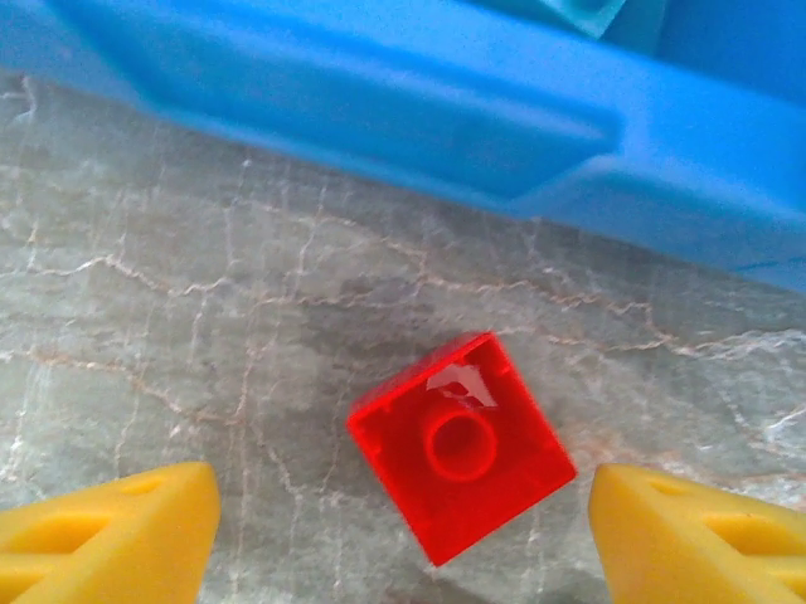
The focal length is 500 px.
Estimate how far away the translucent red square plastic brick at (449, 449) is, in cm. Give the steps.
Physical size ≈ 3.2 cm
Edge pixels: (387, 489), (532, 398)
Size in the image = √((532 − 387)² + (489 − 398)²) = 171 px
Depth = focal length × physical size ÷ size in the image = 500 × 3.2 ÷ 171 = 9.4 cm
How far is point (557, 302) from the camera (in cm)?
11.6
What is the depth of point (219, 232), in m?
0.11
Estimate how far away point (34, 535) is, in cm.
6.8
